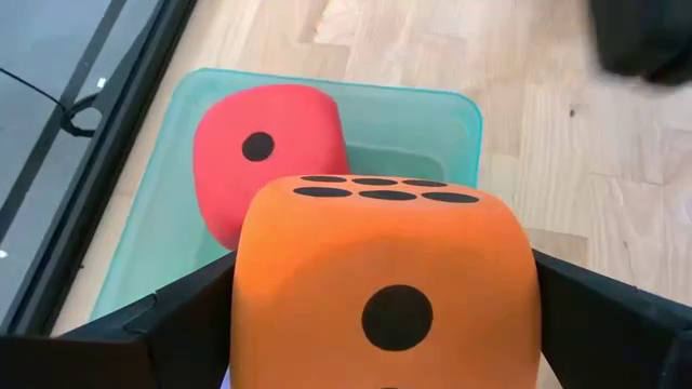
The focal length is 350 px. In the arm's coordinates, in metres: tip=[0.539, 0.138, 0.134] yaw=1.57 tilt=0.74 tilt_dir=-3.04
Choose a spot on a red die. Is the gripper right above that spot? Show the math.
Red die: at (265, 151)
Going straight down, the gripper lands at: (381, 259)
Error right in the picture ≈ -0.053 m
Error up in the picture ≈ 0.059 m
Picture right, in the arm's axes = (cos(yaw), sin(yaw)) = (cos(1.57), sin(1.57)) = (0.001, 1.000)
Picture up, in the arm's axes = (-sin(yaw), cos(yaw)) = (-1.000, 0.001)
Move = error right * picture right + error up * picture up = -0.053 * (0.001, 1.000) + 0.059 * (-1.000, 0.001) = (-0.059, -0.053) m
New position = tip + move = (0.539, 0.138) + (-0.059, -0.053) = (0.480, 0.085) m
Length of the move = sqrt((-0.059)^2 + (-0.053)^2) = 0.079 m
Lined up (within 0.02 m)? 0.079 >= 0.02, so no
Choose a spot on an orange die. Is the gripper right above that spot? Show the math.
Orange die: at (389, 281)
Going straight down, the gripper lands at: (381, 259)
Error right in the picture ≈ 0.002 m
Error up in the picture ≈ -0.012 m
Picture right, in the arm's axes = (cos(yaw), sin(yaw)) = (cos(1.57), sin(1.57)) = (0.001, 1.000)
Picture up, in the arm's axes = (-sin(yaw), cos(yaw)) = (-1.000, 0.001)
Move = error right * picture right + error up * picture up = 0.002 * (0.001, 1.000) + (-0.012) * (-1.000, 0.001) = (0.012, 0.002) m
New position = tip + move = (0.539, 0.138) + (0.012, 0.002) = (0.551, 0.140) m
Length of the move = sqrt(0.012^2 + 0.002^2) = 0.012 m
Lined up (within 0.02 m)? 0.012 < 0.02, so yes
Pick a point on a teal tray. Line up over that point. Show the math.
Teal tray: at (465, 119)
Going straight down, the gripper lands at: (381, 259)
Error right in the picture ≈ 0.066 m
Error up in the picture ≈ 0.127 m
Picture right, in the arm's axes = (cos(yaw), sin(yaw)) = (cos(1.57), sin(1.57)) = (0.001, 1.000)
Picture up, in the arm's axes = (-sin(yaw), cos(yaw)) = (-1.000, 0.001)
Move = error right * picture right + error up * picture up = 0.066 * (0.001, 1.000) + 0.127 * (-1.000, 0.001) = (-0.127, 0.066) m
New position = tip + move = (0.539, 0.138) + (-0.127, 0.066) = (0.412, 0.204) m
Length of the move = sqrt((-0.127)^2 + 0.066^2) = 0.143 m
Lined up to begin with (within 0.02 m)? 0.143 >= 0.02, so no
